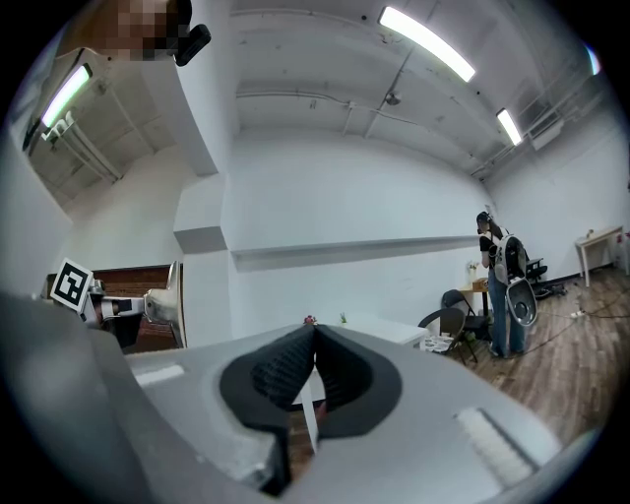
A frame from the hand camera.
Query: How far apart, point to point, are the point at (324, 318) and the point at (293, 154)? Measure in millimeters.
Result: The distance is about 1717 millimeters.
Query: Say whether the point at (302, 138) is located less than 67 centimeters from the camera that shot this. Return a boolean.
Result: False
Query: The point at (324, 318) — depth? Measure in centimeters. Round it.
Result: The camera is 124 centimeters from the point at (324, 318).
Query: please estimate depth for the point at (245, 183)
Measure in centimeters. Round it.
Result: 127 centimeters, roughly.
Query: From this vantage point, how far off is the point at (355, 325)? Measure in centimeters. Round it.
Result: The depth is 118 centimeters.
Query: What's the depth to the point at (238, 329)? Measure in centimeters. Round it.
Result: I'd estimate 103 centimeters.
